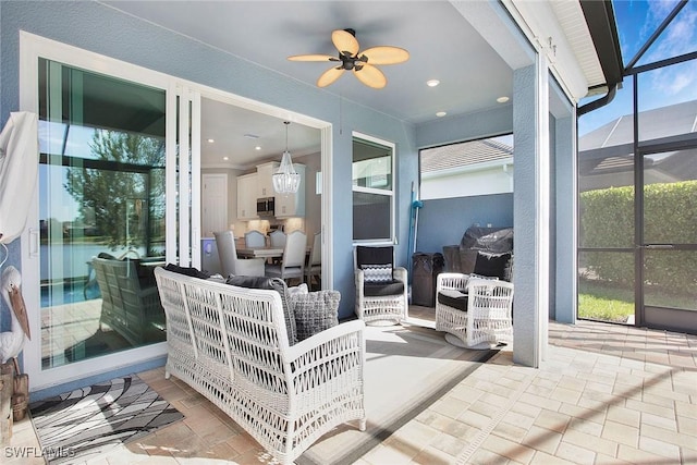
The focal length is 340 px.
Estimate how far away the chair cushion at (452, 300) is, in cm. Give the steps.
Opposite edges: (437, 297), (467, 302)
Actual size ≈ 31.6 cm
Size in the image = √((467 − 437)² + (302 − 297)²) = 30 px
Distance = focal length × actual size ÷ size in the image = 340 × 31.6 ÷ 30 = 358.1 cm
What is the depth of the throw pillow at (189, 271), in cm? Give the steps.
Opposite edges: (163, 267), (210, 276)
Actual size ≈ 32.1 cm
Size in the image = √((210 − 163)² + (276 − 267)²) = 48 px
Distance = focal length × actual size ÷ size in the image = 340 × 32.1 ÷ 48 = 227.4 cm
